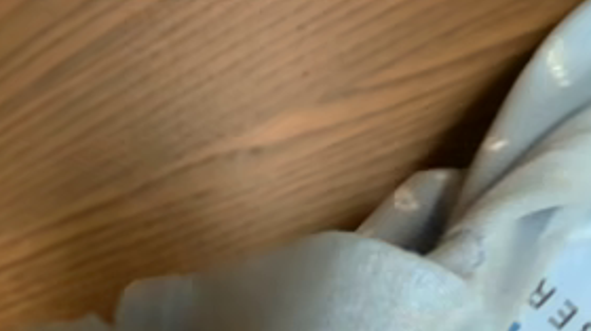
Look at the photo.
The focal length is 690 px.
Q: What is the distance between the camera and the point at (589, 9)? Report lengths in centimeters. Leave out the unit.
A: 33.3
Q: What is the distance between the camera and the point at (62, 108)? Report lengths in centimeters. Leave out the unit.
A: 31.8
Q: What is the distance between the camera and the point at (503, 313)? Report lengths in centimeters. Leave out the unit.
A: 29.0
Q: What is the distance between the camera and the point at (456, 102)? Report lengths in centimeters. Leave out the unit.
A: 34.5
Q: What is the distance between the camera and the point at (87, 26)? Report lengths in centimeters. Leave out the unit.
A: 32.2
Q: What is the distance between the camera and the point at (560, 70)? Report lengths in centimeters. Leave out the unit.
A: 32.3
